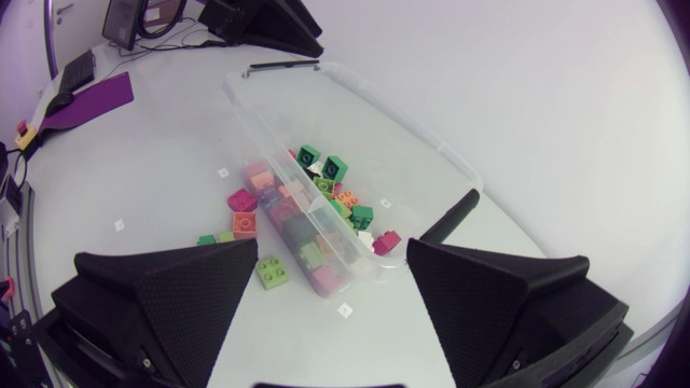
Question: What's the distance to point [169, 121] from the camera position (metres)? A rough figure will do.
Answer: 0.43

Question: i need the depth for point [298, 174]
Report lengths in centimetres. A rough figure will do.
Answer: 20

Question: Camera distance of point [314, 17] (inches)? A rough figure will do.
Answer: 27

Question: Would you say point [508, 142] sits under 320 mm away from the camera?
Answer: No

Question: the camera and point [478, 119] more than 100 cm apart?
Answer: No

